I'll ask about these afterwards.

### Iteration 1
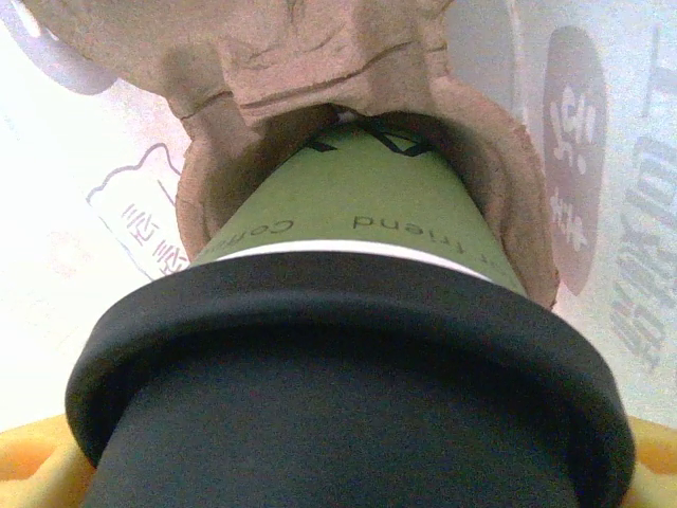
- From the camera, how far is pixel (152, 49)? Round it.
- Approximately 10 centimeters.
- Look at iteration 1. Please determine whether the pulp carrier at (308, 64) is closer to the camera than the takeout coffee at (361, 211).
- No

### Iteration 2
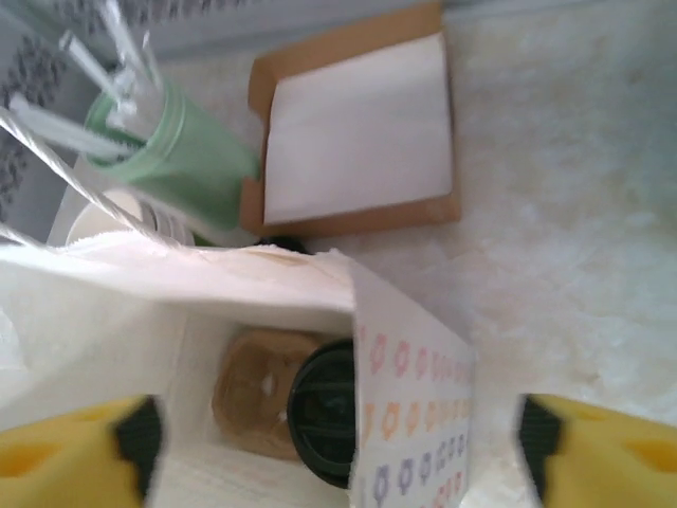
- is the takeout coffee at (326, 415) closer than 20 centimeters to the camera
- No
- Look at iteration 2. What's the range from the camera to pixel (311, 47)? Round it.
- 45 centimeters.

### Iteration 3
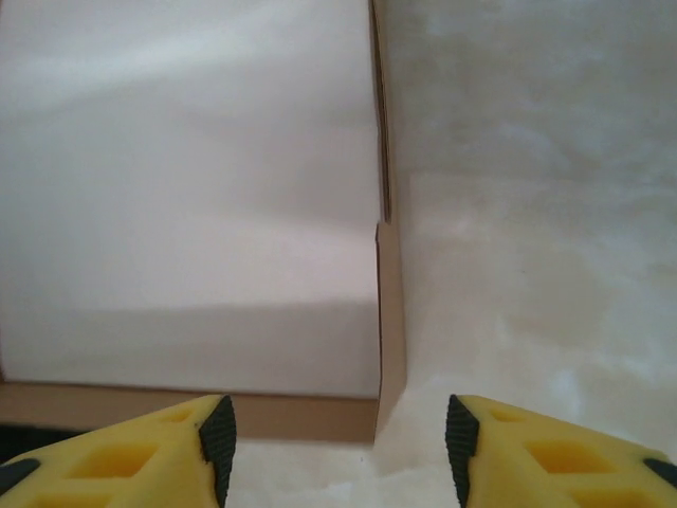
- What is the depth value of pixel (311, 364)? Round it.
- Looks like 16 centimeters.
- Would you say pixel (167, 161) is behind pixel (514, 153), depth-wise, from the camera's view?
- Yes
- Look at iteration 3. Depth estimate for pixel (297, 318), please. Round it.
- Its depth is about 16 centimeters.
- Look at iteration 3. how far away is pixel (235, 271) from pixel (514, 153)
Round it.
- Roughly 12 centimeters.
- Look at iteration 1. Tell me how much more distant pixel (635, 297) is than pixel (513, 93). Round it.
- 4 centimeters behind.
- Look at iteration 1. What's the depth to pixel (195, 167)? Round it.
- Maybe 12 centimeters.
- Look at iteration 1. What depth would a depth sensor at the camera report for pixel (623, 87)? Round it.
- 12 centimeters, roughly.
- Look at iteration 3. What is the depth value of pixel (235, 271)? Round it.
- Depth: 17 centimeters.
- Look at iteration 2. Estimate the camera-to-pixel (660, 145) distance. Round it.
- It's roughly 33 centimeters from the lens.
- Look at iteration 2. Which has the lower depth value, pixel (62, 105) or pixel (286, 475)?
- It's pixel (286, 475).
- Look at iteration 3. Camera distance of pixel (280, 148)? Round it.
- Pixel (280, 148) sits about 17 centimeters away.
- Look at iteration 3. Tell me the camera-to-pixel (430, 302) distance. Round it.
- 16 centimeters or so.
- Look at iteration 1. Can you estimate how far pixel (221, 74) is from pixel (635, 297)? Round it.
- My estimate is 17 centimeters.
